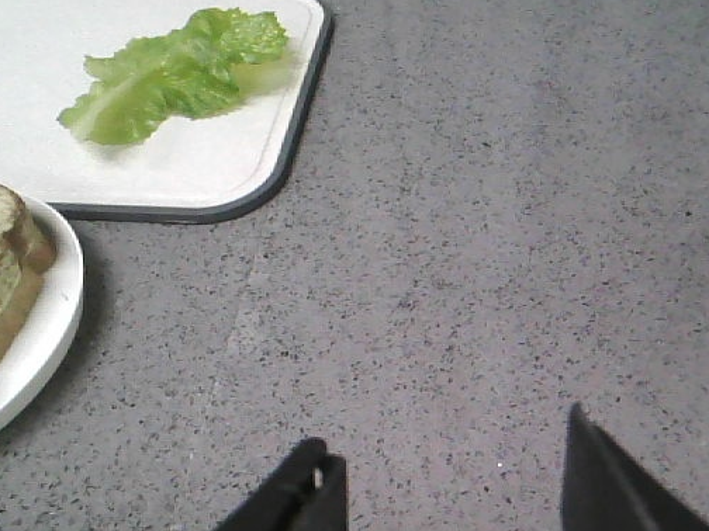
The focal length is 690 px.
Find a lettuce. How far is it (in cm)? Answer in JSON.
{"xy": [177, 72], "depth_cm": 44.5}
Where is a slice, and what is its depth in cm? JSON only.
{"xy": [24, 253], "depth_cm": 34.2}
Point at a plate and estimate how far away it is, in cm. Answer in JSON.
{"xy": [34, 358], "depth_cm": 32.6}
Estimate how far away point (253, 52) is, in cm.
45.1
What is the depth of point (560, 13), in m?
0.52
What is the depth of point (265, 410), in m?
0.31
